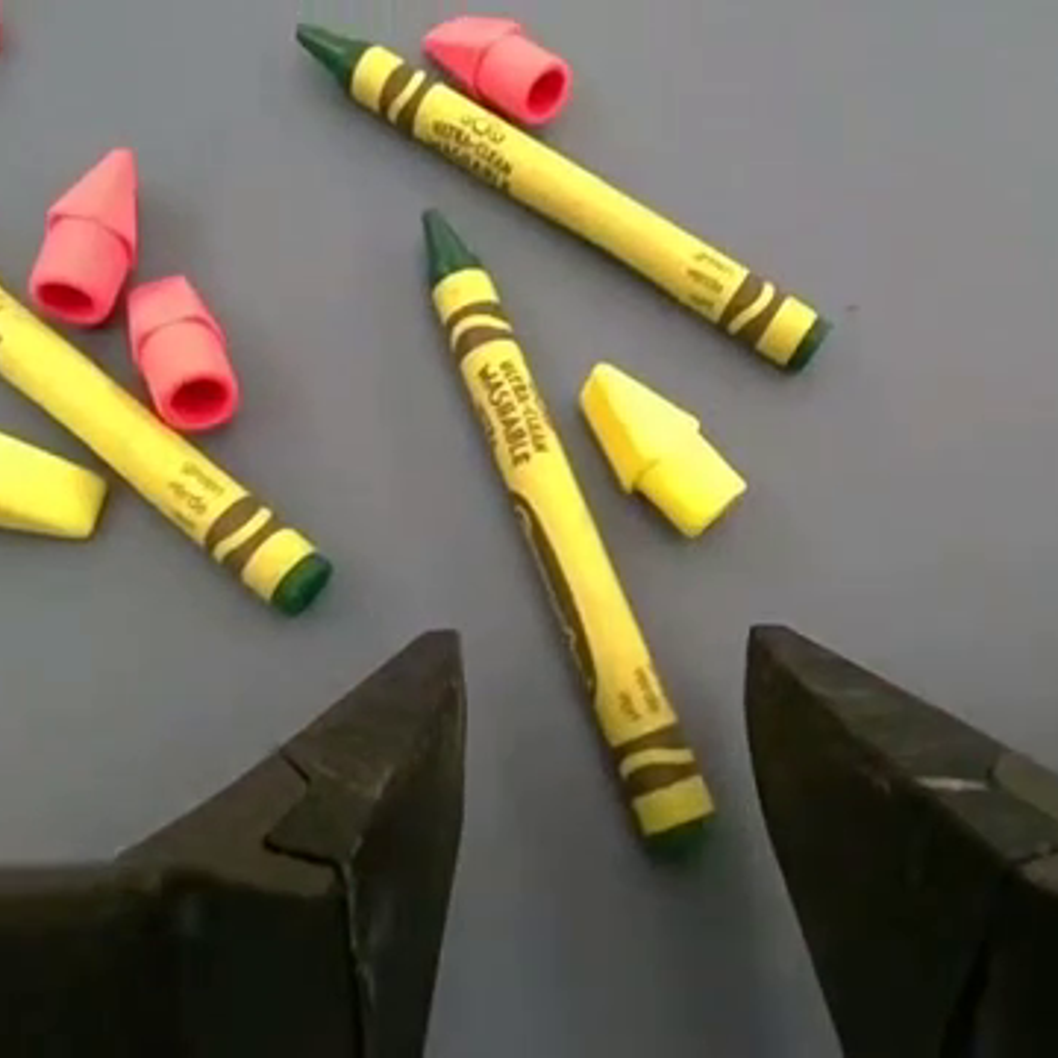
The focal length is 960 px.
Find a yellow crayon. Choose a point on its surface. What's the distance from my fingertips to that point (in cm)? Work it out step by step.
Where the fingertips would meet: pixel (609, 694), depth ≈ 10.9 cm
Yellow crayon: pixel (653, 759), depth ≈ 11.4 cm
Forward = object depth − fingertip depth = 11.4 − 10.9 = 0.5 cm
Right of the fingertips ≈ 0.6 cm
Down from the fingertips ≈ 0.9 cm
Total distance = √(forward² + right² + down²) = √(0.5² + 0.6² + 0.9²) = 1.2 cm
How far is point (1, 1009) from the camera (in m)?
0.04
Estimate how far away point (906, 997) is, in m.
0.07
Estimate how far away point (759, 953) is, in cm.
11.2
